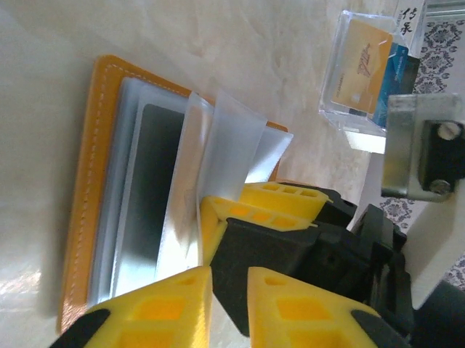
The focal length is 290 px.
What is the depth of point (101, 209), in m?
0.106
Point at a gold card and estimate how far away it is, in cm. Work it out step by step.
Position in the image: (367, 48)
Edge pixels: (352, 107), (372, 26)
Size in the image = √((372 - 352)² + (107 - 26)²) = 83 px
Actual size ≈ 8.5 cm
Distance = focal length × actual size / size in the image = 290 × 8.5 / 83 = 29.7 cm
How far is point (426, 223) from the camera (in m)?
0.118
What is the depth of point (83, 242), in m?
0.104
